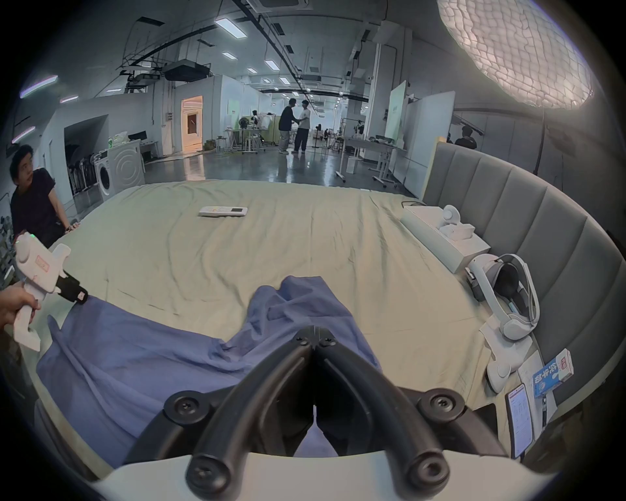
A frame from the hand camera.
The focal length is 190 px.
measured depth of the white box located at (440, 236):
45.3 cm.
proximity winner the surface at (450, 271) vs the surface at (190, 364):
The surface at (190, 364).
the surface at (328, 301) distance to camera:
30.3 cm.
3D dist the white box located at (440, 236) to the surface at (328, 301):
39.2 cm.
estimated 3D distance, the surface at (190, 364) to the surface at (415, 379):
32.2 cm.
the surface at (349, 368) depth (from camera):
6.4 cm.
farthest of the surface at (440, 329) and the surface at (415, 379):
The surface at (440, 329).
